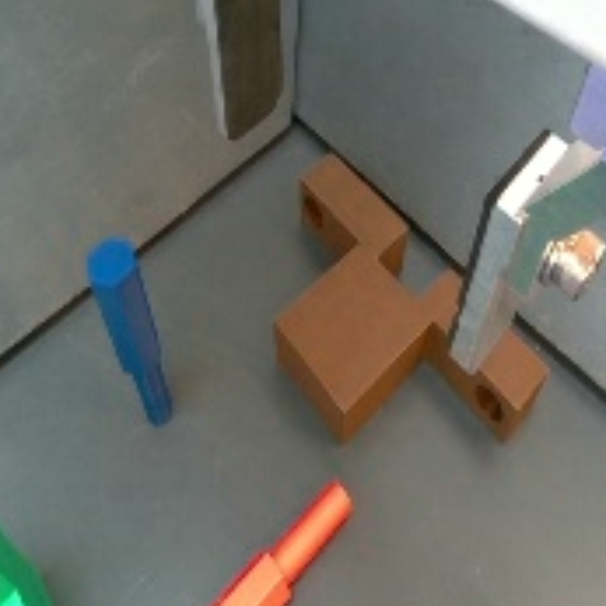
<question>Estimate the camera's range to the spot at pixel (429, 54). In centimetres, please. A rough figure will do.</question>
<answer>35</answer>
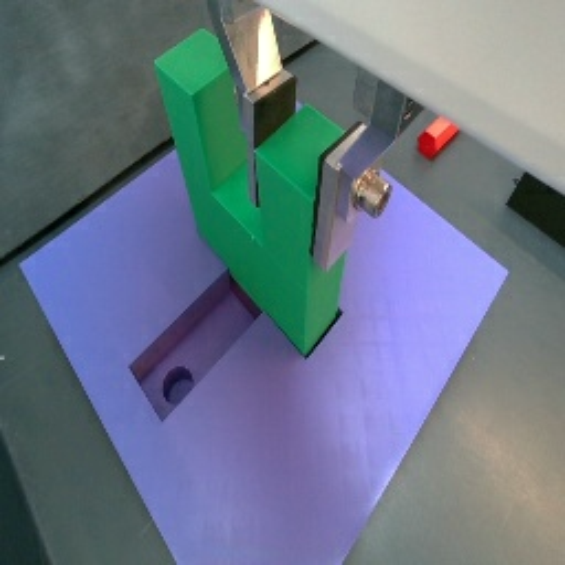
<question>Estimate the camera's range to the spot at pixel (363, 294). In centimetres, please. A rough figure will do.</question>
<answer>22</answer>
